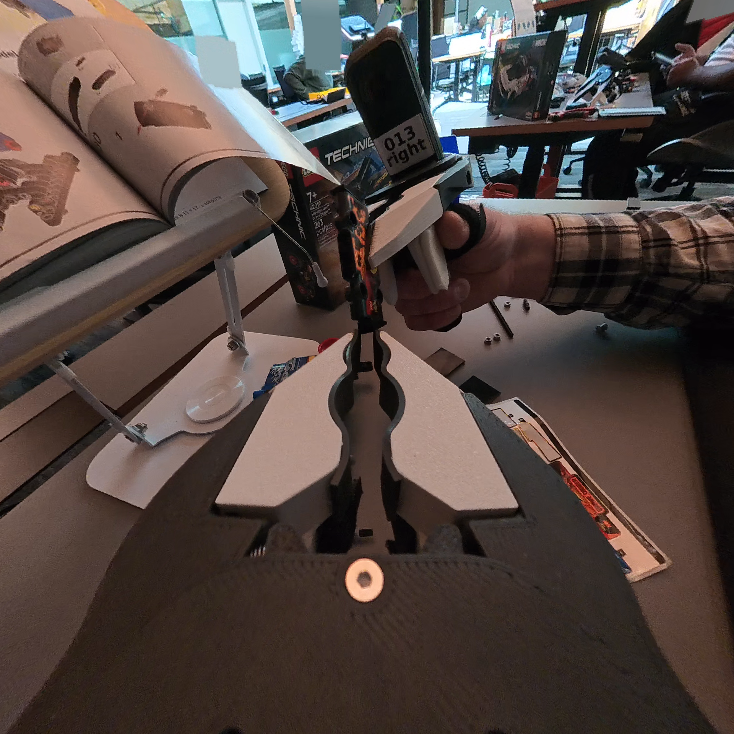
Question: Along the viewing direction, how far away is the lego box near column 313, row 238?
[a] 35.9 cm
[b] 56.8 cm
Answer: [a] 35.9 cm

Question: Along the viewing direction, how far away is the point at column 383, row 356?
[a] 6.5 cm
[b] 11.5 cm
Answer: [b] 11.5 cm

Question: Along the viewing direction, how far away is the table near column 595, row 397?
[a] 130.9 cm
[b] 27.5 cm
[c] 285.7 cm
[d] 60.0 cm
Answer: [b] 27.5 cm

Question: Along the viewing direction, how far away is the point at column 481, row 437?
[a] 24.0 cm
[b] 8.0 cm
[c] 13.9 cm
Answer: [b] 8.0 cm

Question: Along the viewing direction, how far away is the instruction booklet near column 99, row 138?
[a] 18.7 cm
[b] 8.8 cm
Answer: [a] 18.7 cm

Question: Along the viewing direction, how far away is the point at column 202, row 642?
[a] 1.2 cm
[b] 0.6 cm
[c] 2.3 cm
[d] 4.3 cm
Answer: [d] 4.3 cm

